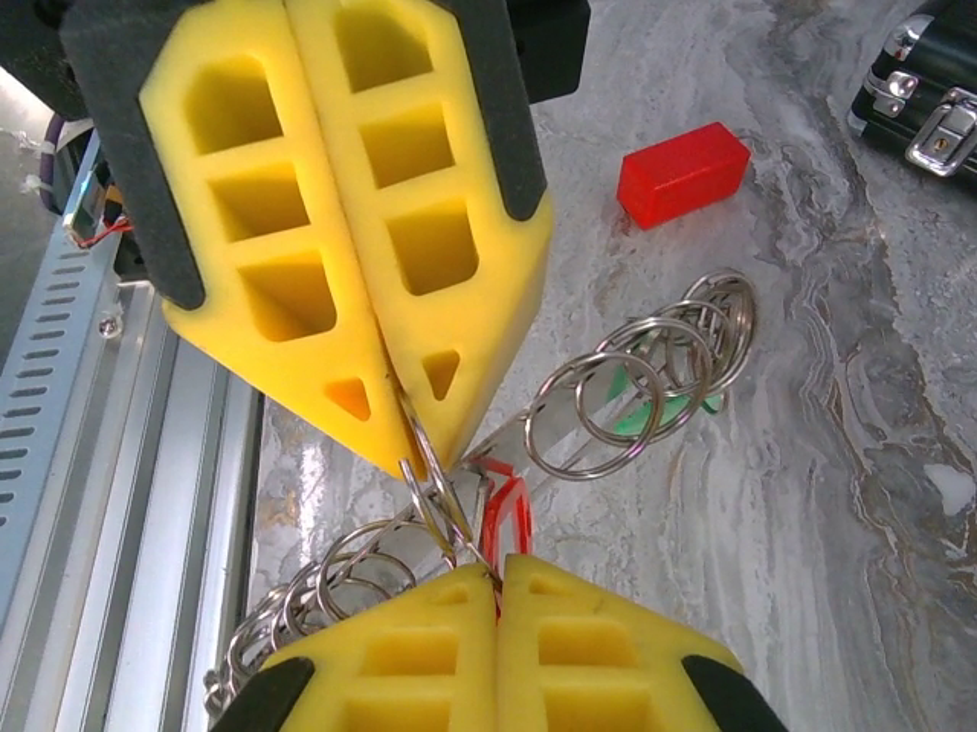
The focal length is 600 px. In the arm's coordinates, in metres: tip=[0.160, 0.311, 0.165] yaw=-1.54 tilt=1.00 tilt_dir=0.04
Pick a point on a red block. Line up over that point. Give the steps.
Red block: pixel (690, 171)
Going straight down, the gripper lands at: (506, 675)
Gap right in the picture ≈ 0.100 m
Gap up in the picture ≈ 0.222 m
Picture right, in the arm's axes = (cos(yaw), sin(yaw)) = (cos(-1.54), sin(-1.54)) = (0.031, -1.000)
Picture up, in the arm's axes = (-sin(yaw), cos(yaw)) = (1.000, 0.031)
Move = gap right × picture right + gap up × picture up = 0.100 × (0.031, -1.000) + 0.222 × (1.000, 0.031) = (0.225, -0.093) m
Target = tip + move = (0.160, 0.311) + (0.225, -0.093) = (0.385, 0.218) m
Length of the move = √(0.225² + (-0.093)²) = 0.243 m
Lined up before the move (within 0.02 m)? 0.243 ≥ 0.02, so no
